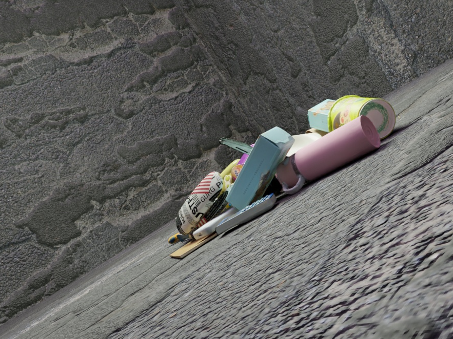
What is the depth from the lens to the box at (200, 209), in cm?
102.0
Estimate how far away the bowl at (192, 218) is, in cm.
115.9
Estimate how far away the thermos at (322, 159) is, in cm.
86.3
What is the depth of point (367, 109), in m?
0.891
